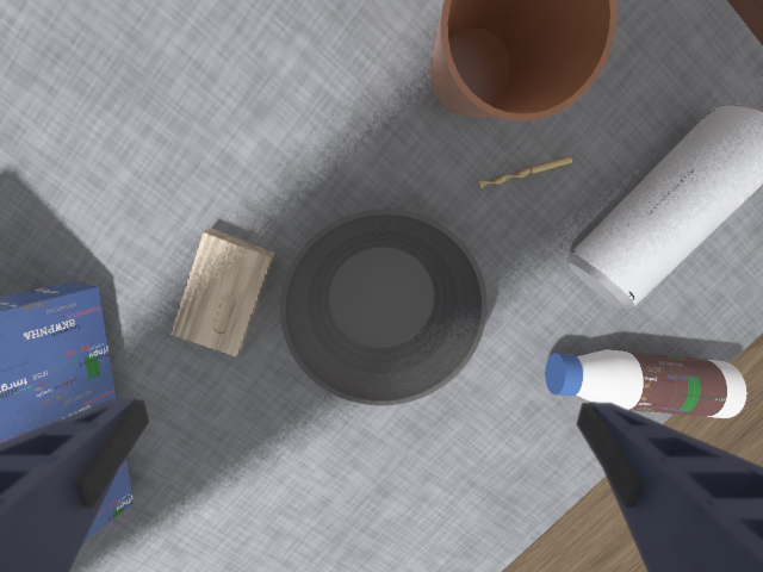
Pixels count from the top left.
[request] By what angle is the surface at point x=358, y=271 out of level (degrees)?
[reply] 0°.
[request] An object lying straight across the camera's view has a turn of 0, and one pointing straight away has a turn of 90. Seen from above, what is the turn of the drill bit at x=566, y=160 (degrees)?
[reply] 15°.
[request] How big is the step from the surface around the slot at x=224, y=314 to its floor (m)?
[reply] 0.003 meters.
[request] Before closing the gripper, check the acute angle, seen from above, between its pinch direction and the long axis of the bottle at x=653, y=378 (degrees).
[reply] 6°.
